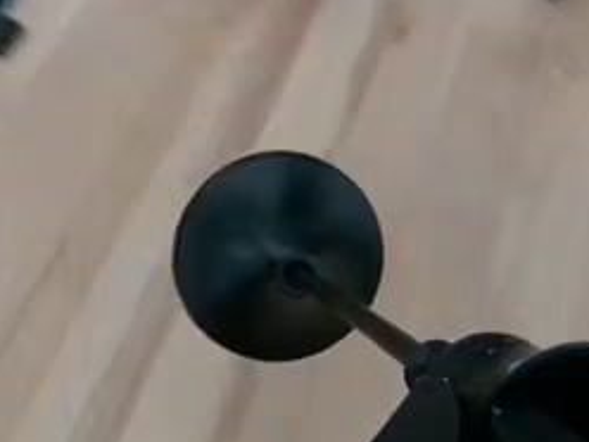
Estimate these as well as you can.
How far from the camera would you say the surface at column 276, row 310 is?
around 17.8 centimetres
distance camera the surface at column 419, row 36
around 48.1 centimetres
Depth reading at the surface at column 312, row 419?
around 34.6 centimetres
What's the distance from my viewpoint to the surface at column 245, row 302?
around 17.8 centimetres
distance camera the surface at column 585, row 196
around 40.5 centimetres
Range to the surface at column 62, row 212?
around 41.9 centimetres
